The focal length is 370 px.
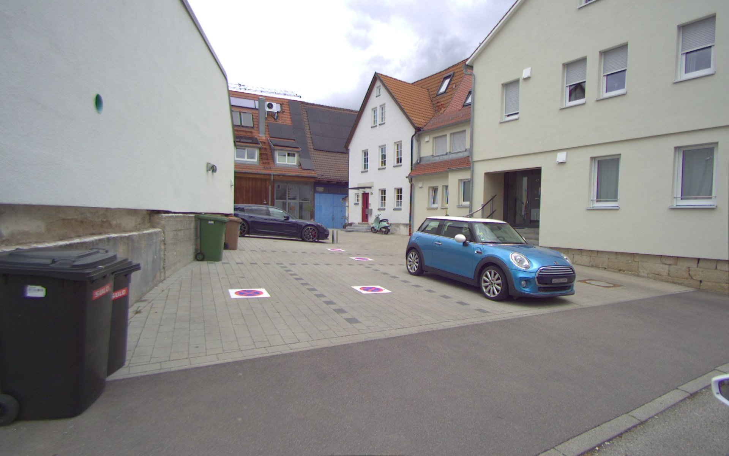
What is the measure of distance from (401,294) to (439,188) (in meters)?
13.8

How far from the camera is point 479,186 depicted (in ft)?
47.2

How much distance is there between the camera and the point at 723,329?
558 centimetres

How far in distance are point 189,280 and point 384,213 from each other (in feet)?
58.3

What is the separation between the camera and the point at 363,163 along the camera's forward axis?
1030 inches

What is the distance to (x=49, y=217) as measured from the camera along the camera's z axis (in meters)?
3.67

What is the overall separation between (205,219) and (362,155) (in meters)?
18.5

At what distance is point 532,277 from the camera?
20.7 feet

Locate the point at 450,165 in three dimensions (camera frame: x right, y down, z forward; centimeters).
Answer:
(365, -277, 1650)

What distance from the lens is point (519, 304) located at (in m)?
6.25

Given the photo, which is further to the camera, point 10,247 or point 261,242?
point 261,242

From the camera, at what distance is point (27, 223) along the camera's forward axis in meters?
3.34

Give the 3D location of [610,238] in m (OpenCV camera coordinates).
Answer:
(6.90, 0.20, 10.60)

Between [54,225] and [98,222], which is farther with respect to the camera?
[98,222]

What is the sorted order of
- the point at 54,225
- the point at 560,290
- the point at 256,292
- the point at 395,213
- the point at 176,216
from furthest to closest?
the point at 395,213
the point at 176,216
the point at 560,290
the point at 256,292
the point at 54,225

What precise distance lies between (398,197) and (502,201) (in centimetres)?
866

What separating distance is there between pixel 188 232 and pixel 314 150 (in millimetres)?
27103

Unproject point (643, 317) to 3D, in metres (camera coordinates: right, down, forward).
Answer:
(4.37, 1.32, 5.92)

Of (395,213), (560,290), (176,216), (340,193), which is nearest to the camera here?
(560,290)

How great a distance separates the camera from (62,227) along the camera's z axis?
155 inches

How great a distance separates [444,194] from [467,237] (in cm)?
1239

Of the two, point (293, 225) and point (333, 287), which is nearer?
point (333, 287)

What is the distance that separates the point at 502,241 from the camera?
704 cm
